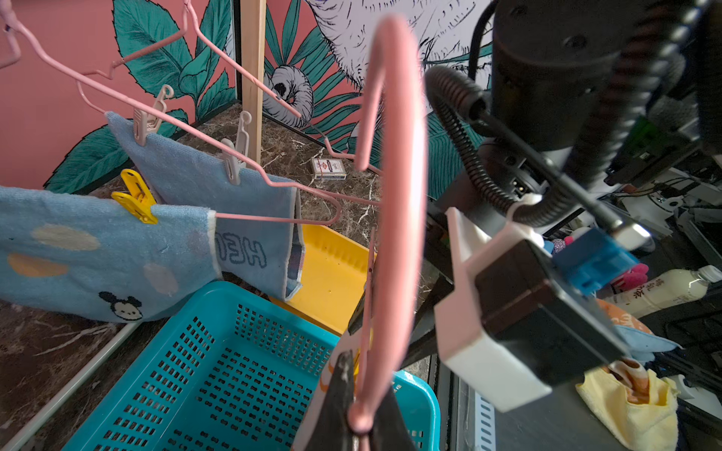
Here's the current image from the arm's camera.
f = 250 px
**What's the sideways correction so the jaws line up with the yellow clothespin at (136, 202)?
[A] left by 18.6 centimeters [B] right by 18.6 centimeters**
A

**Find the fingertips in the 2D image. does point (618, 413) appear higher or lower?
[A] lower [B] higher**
A

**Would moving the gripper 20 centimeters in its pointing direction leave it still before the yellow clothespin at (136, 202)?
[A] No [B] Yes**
A

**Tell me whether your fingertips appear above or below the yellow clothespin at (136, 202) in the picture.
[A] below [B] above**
A

